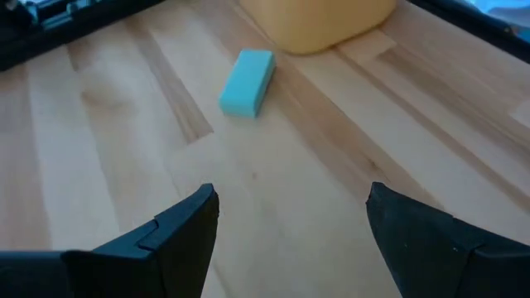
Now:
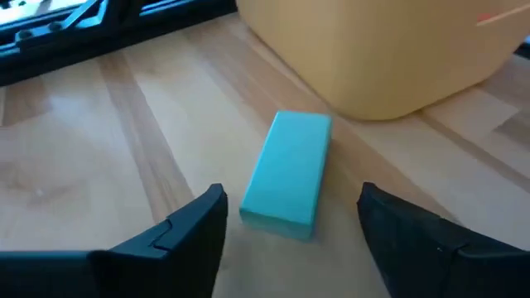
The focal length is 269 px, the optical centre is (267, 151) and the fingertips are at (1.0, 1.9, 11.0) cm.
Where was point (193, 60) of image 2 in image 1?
[189, 19]
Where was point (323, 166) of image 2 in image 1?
[266, 82]
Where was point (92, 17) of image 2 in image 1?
out of view
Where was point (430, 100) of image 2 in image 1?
[341, 36]
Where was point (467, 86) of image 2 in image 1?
[370, 27]
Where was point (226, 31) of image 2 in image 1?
out of view
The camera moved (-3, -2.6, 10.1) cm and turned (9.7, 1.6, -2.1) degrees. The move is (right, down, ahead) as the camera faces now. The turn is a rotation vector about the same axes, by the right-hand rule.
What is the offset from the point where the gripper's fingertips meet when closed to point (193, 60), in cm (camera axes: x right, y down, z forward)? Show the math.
In image 1: (189, 19)
Lens distortion: small
Without the rotation = (189, 19) rotated by (-9.7, -1.6, 2.1) degrees = (190, 68)
Parallax in y = 68 - 60 = 8 px, too small to triangulate
Depth by eye: about 20.6 cm
Right of the camera = (x - centre x) * depth / focal length = (193 - 267) * 20.6 / 269 = -5.7 cm
Down from the camera = (y - centre y) * depth / focal length = (60 - 151) * 20.6 / 269 = -7.0 cm
Offset = (right, down, depth) - fingertips = (-5.7, -7.0, 20.6) - (1.0, 1.9, 11.0) = (-6.7, -8.9, 9.6) cm
Would closing now pinch that exact spot? no
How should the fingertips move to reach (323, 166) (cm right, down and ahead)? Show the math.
In image 1: (266, 82)
Lens distortion: small
Without the rotation = (266, 82) rotated by (-9.7, -1.6, 2.1) degrees = (260, 129)
Parallax in x = 260 - 323 = -63 px
Pixels from centre = 260 - 267 = -7 px
Depth = (focal length * move right - pixels from centre * move ahead) / parallax = (269 * (-3) - (-7) * 10.1) / (-63) = (-807 - (-70.7)) / (-63) = -736.3 / (-63) = 11.7 cm
Right of the camera = (x - centre x) * depth / focal length = (323 - 267) * 11.7 / 269 = 2.4 cm
Down from the camera = (y - centre y) * depth / focal length = (166 - 151) * 11.7 / 269 = 0.7 cm
Offset = (right, down, depth) - fingertips = (2.4, 0.7, 11.7) - (1.0, 1.9, 11.0) = (1.4, -1.2, 0.7) cm
Would closing now pinch that exact spot? maybe
